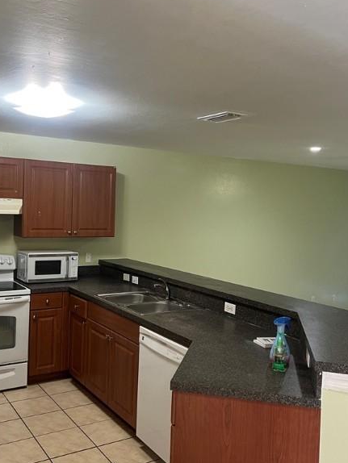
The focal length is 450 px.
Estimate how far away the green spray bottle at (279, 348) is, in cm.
210.5
